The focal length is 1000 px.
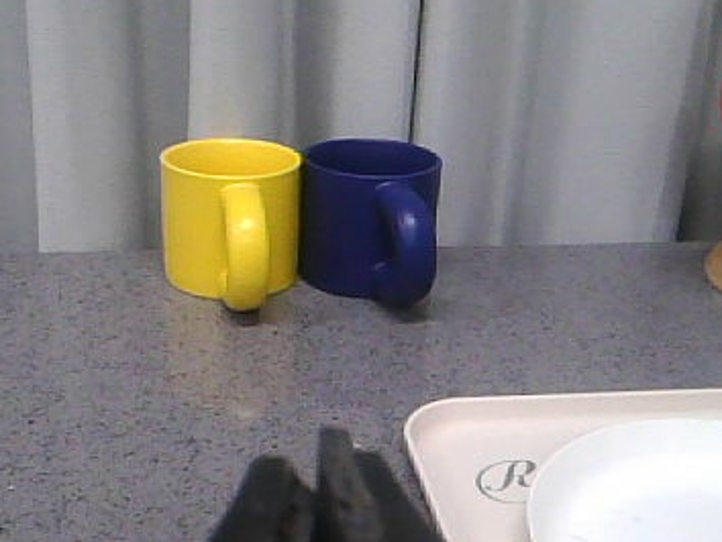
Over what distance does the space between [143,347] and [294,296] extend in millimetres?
113

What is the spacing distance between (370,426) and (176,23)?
0.32 meters

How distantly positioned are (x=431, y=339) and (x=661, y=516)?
18.6 cm

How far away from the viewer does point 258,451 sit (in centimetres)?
46.3

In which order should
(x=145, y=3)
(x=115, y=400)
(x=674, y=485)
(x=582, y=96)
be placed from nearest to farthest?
(x=674, y=485)
(x=115, y=400)
(x=145, y=3)
(x=582, y=96)

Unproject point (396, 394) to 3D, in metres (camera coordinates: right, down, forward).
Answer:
(0.019, 0.064, 0.520)

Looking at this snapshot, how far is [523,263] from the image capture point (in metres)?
0.70

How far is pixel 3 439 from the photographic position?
18.12 inches

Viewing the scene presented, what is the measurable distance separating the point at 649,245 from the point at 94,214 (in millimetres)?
398

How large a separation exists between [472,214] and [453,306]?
0.391 feet

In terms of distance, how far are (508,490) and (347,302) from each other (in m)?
0.21

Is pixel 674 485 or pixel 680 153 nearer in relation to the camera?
pixel 674 485

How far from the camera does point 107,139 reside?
0.66 metres

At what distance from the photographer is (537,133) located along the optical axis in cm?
71.4

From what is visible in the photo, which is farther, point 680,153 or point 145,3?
point 680,153

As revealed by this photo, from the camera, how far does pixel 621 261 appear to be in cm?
71.1

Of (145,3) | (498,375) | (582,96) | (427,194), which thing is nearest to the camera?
(498,375)

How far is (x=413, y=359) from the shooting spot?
1.829ft

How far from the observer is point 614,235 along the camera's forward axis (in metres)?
0.74

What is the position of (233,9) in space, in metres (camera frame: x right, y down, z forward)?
(-0.081, -0.166, 0.634)

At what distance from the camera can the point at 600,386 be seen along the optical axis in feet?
1.76

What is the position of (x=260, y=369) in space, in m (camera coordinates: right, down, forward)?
(-0.055, 0.053, 0.536)
